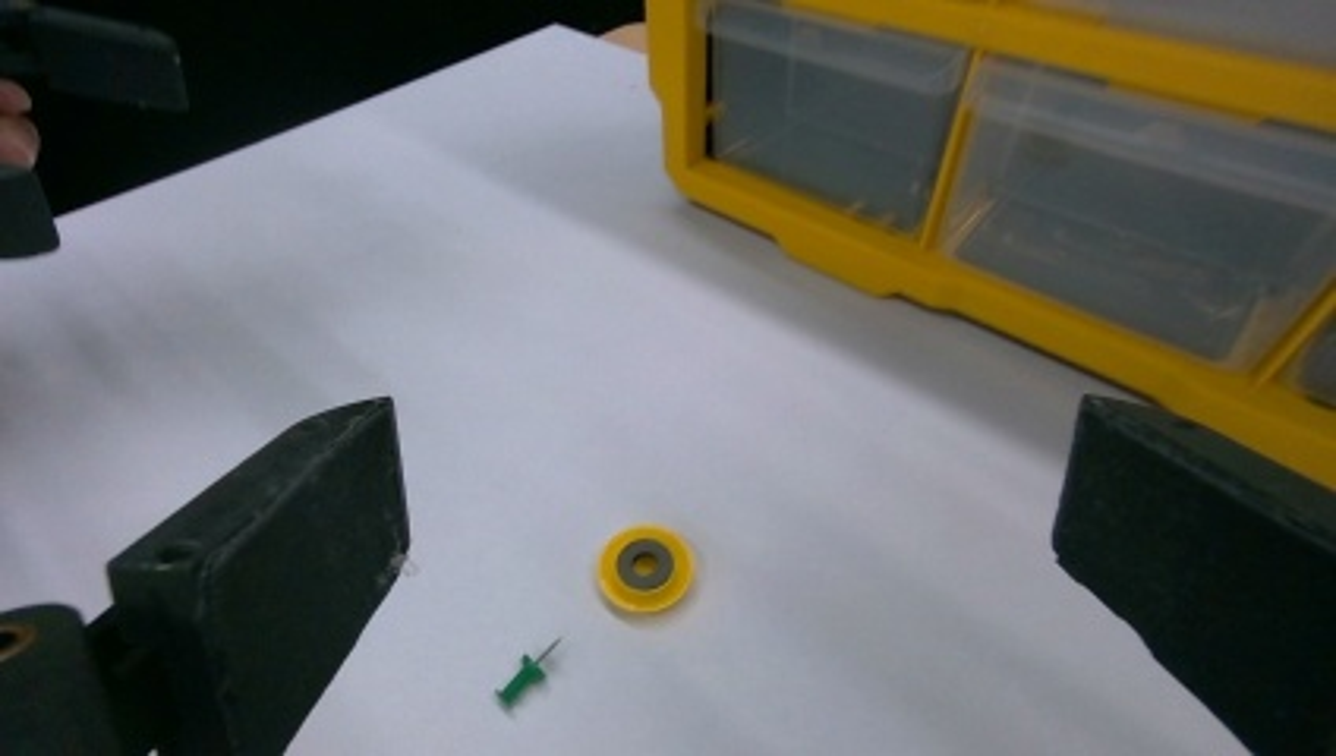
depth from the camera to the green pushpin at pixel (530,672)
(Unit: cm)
19.0
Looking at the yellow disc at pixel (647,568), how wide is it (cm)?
2.8
